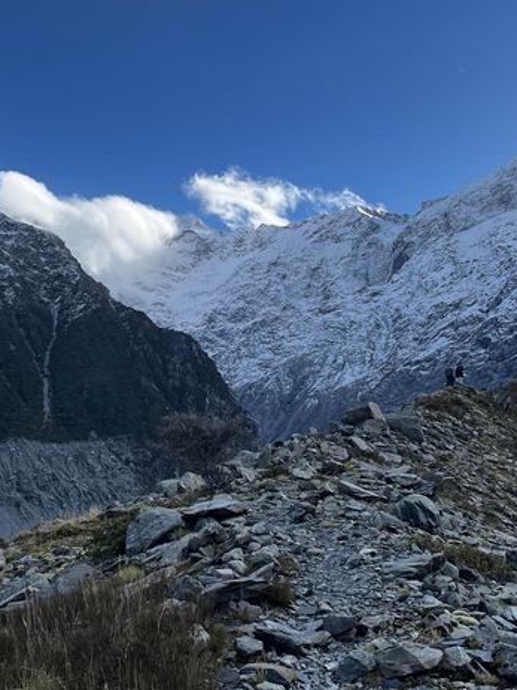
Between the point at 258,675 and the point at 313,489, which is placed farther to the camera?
the point at 313,489

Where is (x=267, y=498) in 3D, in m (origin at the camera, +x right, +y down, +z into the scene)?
(0.19, 3.10, 14.17)

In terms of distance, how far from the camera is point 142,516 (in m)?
14.7

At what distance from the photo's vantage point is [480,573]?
10.6 meters

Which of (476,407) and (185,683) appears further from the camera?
(476,407)

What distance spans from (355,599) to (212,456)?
98.7ft

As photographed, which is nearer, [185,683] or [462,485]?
[185,683]

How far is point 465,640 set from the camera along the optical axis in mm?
7547

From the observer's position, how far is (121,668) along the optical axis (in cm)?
690

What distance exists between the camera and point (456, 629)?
7814 mm

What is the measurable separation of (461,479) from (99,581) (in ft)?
34.7

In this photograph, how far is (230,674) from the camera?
698 cm

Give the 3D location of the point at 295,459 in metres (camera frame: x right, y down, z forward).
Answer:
(0.93, 2.89, 17.63)

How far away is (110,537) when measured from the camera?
15929 millimetres

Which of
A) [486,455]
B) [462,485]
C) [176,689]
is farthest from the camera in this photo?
[486,455]

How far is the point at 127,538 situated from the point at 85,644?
6.81 m

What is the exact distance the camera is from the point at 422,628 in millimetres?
7888

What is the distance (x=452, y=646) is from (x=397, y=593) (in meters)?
1.67

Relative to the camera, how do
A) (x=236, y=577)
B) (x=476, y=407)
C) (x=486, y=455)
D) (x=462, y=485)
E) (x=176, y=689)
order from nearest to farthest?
(x=176, y=689) < (x=236, y=577) < (x=462, y=485) < (x=486, y=455) < (x=476, y=407)

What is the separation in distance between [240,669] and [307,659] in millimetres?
802

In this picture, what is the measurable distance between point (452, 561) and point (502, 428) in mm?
16823

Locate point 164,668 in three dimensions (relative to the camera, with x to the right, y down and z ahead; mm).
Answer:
(-894, 3111, 6781)

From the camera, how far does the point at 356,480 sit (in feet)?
51.1
